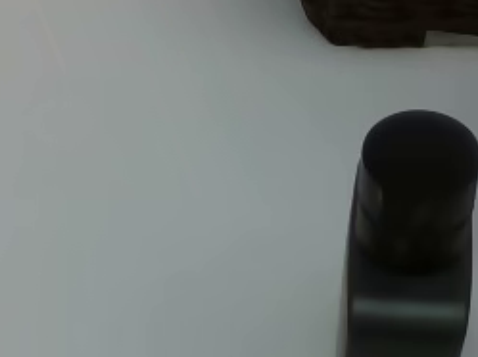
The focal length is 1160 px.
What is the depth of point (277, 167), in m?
0.47
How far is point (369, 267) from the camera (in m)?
0.32
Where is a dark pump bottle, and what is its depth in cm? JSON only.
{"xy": [407, 244], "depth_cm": 30.6}
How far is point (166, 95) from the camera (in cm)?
49.2
